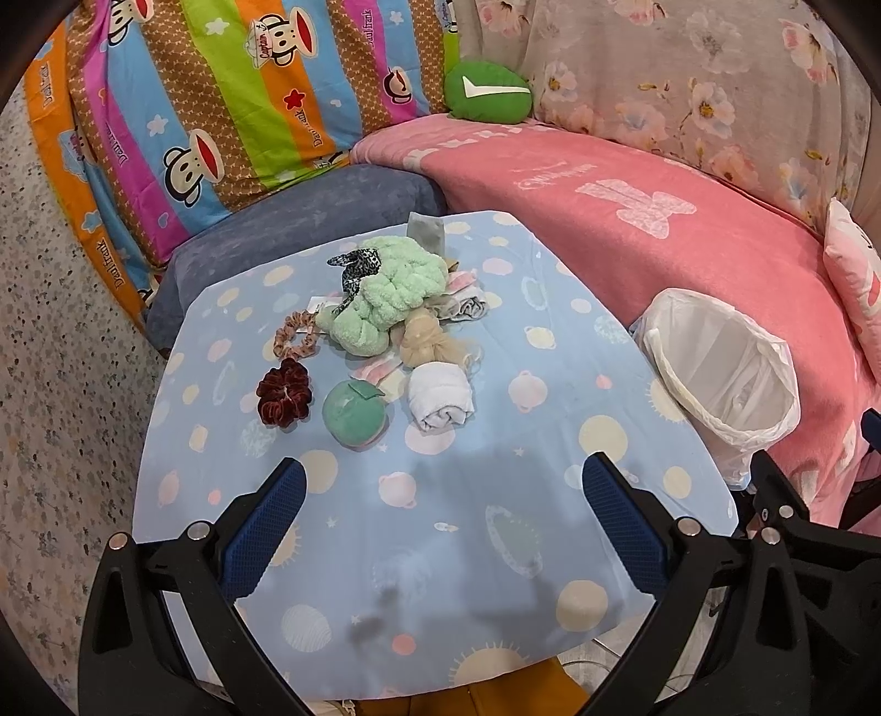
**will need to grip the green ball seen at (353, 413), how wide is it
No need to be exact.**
Measured across, the green ball seen at (353, 413) comes to 7 cm.

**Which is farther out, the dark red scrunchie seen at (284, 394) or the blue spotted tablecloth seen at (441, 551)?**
Of the dark red scrunchie seen at (284, 394) and the blue spotted tablecloth seen at (441, 551), the one farther from the camera is the dark red scrunchie.

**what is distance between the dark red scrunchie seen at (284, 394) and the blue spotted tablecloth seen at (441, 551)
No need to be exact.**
The real-world distance between the dark red scrunchie seen at (284, 394) and the blue spotted tablecloth seen at (441, 551) is approximately 24 cm.

